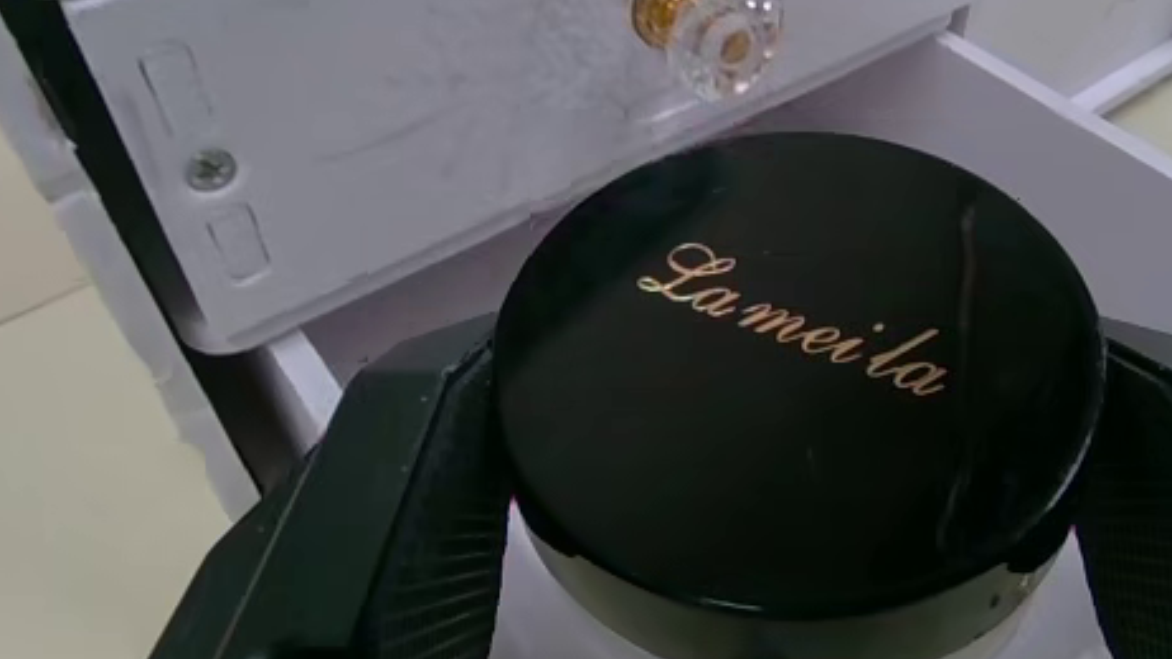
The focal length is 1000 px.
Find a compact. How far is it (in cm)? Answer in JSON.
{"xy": [797, 371], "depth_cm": 8.1}
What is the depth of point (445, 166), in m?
0.134
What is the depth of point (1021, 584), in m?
0.076
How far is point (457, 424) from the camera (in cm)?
7.7
